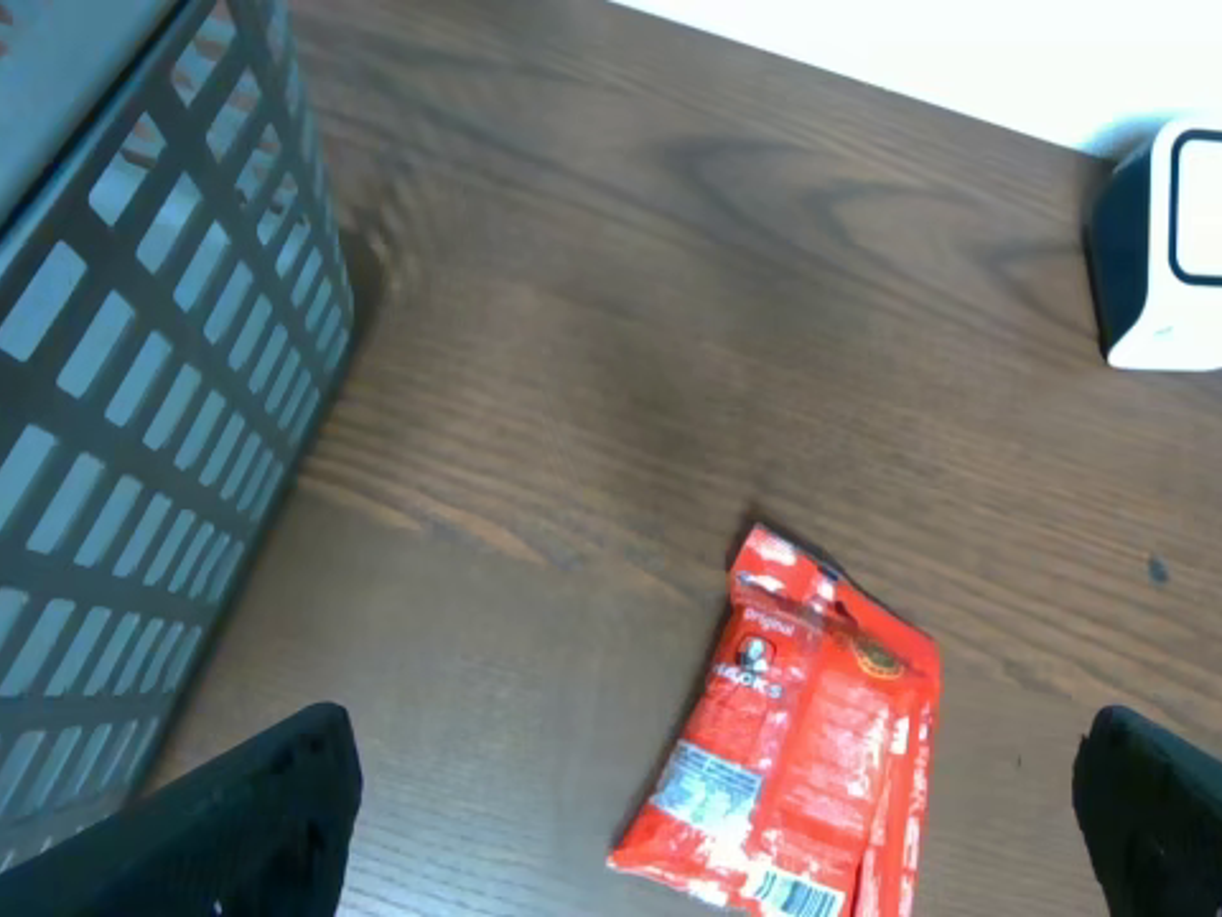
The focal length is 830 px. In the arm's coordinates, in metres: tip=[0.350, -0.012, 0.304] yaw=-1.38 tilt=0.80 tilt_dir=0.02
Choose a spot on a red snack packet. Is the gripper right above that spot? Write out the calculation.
Red snack packet: at (775, 829)
Going straight down, the gripper lands at: (586, 743)
Error right in the image ≈ 0.083 m
Error up in the image ≈ -0.034 m
Image right, in the arm's axes = (cos(yaw), sin(yaw)) = (cos(-1.38), sin(-1.38)) = (0.190, -0.982)
Image up, in the arm's axes = (-sin(yaw), cos(yaw)) = (0.982, 0.190)
Move = error right * image right + error up * image up = 0.083 * (0.190, -0.982) + (-0.034) * (0.982, 0.190) = (-0.018, -0.088) m
Goal = tip + move = (0.350, -0.012) + (-0.018, -0.088) = (0.332, -0.100) m
Distance to move = sqrt((-0.018)^2 + (-0.088)^2) = 0.090 m
Lined up (within 0.02 m)? 0.090 >= 0.02, so no
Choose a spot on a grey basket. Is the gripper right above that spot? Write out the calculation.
Grey basket: at (126, 304)
Going straight down, the gripper lands at: (586, 743)
Error right in the image ≈ -0.131 m
Error up in the image ≈ 0.104 m
Image right, in the arm's axes = (cos(yaw), sin(yaw)) = (cos(-1.38), sin(-1.38)) = (0.190, -0.982)
Image up, in the arm's axes = (-sin(yaw), cos(yaw)) = (0.982, 0.190)
Move = error right * image right + error up * image up = -0.131 * (0.190, -0.982) + 0.104 * (0.982, 0.190) = (0.077, 0.148) m
Goal = tip + move = (0.350, -0.012) + (0.077, 0.148) = (0.427, 0.136) m
Distance to move = sqrt(0.077^2 + 0.148^2) = 0.167 m
Lined up (within 0.02 m)? 0.167 >= 0.02, so no
